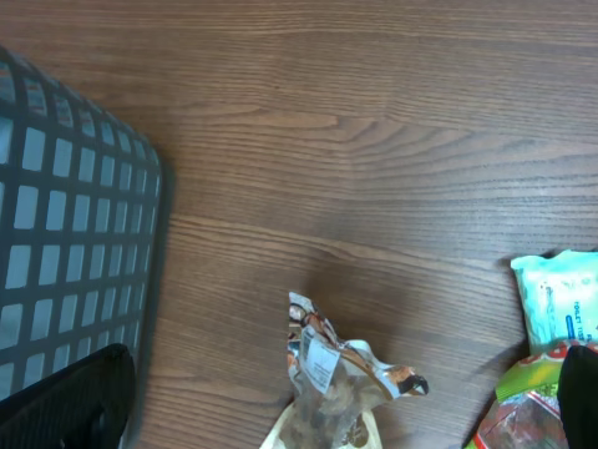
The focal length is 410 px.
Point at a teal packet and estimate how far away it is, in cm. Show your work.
Position in the image: (567, 281)
Edge pixels: (563, 251), (573, 338)
Apparent span = √((573 − 563)² + (338 − 251)²) = 88 px
Actual span ≈ 7.1 cm
Distance = focal length × actual span ÷ apparent span = 410 × 7.1 ÷ 88 = 33.1 cm
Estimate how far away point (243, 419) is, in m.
0.40
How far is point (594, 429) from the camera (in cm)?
8.0
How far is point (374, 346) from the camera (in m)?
0.38
